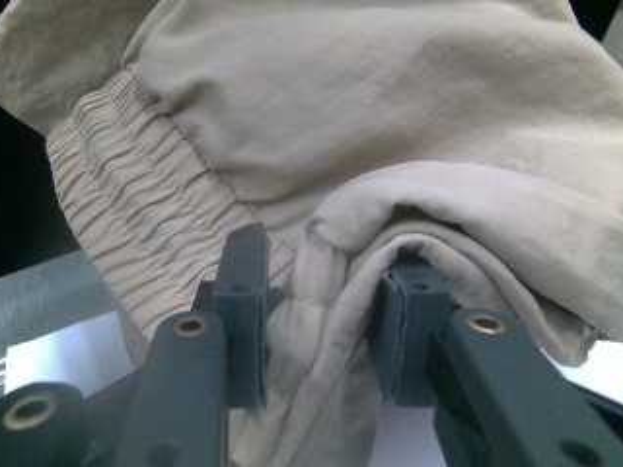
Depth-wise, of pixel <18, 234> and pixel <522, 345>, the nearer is pixel <522, 345>.
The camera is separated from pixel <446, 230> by 0.087 metres.
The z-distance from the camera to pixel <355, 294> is 0.084 metres.
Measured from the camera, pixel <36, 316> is 1.175 metres away.
